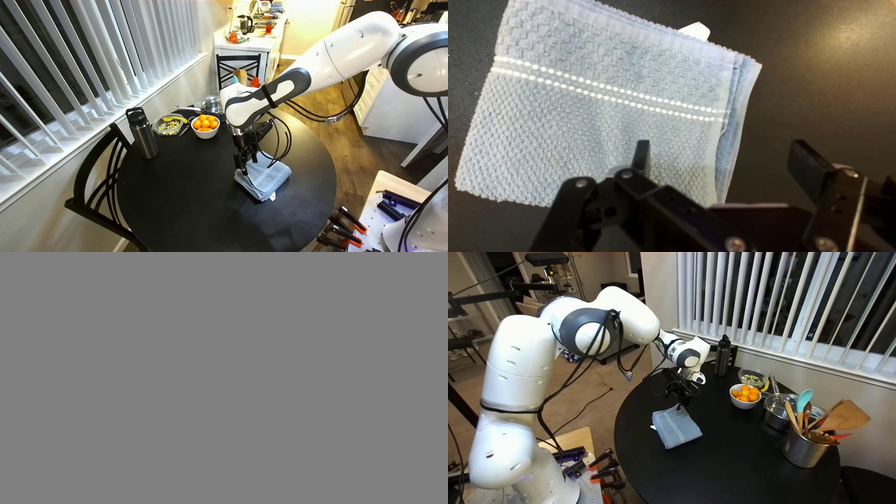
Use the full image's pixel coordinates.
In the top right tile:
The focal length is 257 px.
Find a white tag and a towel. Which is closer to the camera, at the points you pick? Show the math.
White tag: at (696, 31), depth ≈ 24.9 cm
Towel: at (602, 126), depth ≈ 21.4 cm
Comparison: 21.4 < 24.9
Closer to the camera: towel
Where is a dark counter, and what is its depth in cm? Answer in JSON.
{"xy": [780, 105], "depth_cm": 26.4}
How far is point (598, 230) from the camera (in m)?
0.12
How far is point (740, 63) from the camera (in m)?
0.24
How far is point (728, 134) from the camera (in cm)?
24.5
